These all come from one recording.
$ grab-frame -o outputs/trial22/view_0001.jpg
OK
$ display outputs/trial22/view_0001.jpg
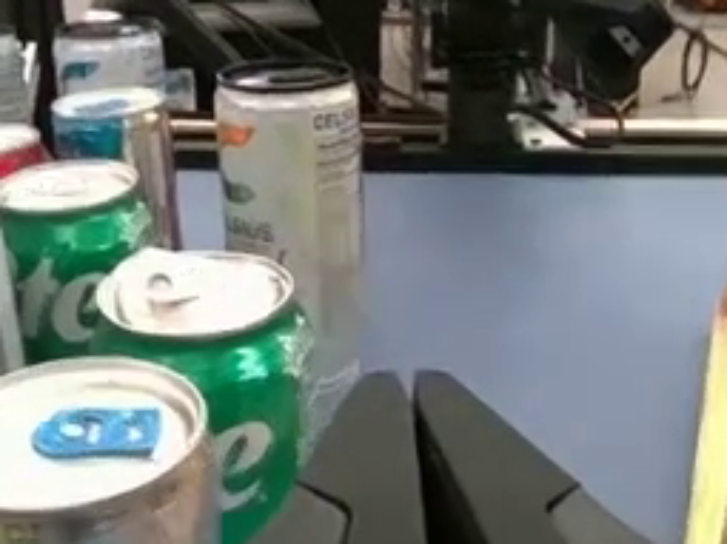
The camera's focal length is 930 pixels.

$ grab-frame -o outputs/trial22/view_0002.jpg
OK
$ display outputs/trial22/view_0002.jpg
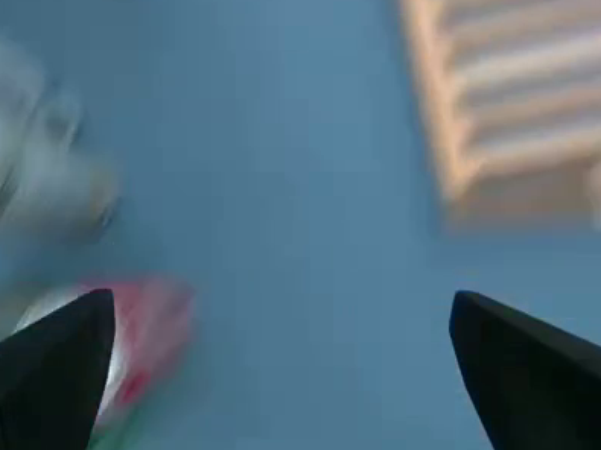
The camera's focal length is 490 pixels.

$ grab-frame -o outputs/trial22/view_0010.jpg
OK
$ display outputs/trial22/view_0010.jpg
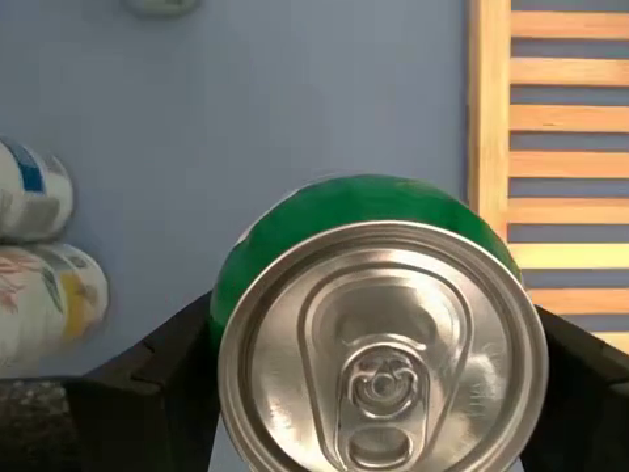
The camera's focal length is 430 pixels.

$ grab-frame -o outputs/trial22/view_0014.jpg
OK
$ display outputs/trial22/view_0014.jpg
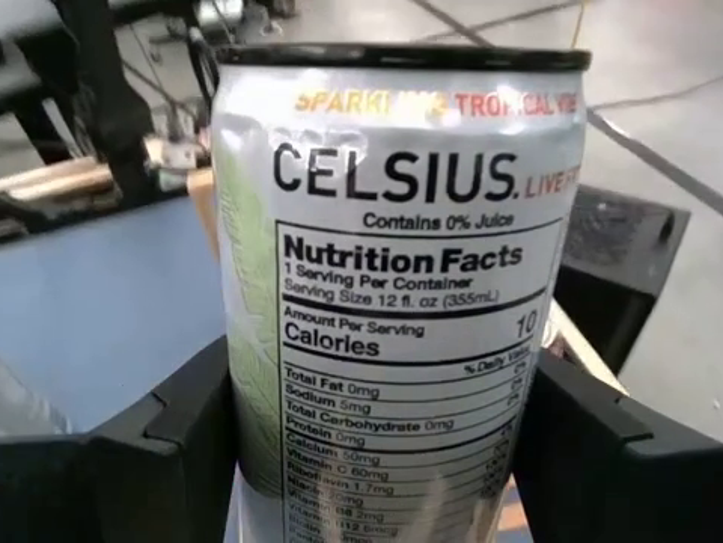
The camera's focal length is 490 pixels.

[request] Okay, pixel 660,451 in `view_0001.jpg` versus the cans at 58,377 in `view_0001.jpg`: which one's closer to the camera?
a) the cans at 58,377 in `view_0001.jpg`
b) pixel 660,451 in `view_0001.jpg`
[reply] a
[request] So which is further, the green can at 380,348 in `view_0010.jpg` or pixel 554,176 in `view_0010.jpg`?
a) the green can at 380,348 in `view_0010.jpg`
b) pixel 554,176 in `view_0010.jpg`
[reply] b
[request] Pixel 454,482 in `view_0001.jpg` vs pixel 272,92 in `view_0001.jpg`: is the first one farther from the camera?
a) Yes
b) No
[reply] b
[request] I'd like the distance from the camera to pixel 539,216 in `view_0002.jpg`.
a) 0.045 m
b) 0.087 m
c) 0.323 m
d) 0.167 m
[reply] c
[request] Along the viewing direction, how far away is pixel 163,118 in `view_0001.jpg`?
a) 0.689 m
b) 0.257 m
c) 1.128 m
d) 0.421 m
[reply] d
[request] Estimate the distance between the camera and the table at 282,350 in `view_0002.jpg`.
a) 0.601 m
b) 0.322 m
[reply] b
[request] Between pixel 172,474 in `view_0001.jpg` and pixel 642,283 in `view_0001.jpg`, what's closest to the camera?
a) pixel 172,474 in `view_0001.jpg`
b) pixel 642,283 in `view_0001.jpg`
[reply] a
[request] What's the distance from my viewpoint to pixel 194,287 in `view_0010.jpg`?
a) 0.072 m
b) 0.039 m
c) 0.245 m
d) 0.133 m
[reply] c
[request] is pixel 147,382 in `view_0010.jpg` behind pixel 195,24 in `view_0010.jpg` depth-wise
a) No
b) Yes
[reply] a
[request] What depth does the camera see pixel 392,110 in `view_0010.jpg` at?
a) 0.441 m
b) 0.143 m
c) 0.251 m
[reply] c
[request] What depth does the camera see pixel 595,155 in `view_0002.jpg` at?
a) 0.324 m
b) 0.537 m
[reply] a
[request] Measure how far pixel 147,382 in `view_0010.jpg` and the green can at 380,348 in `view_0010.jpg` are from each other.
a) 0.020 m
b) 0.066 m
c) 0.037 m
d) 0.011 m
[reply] c
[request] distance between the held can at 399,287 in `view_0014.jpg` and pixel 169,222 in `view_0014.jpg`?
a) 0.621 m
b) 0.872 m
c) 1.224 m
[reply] a
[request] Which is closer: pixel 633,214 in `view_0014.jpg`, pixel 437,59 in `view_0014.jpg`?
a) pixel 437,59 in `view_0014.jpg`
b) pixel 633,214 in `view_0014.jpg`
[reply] a
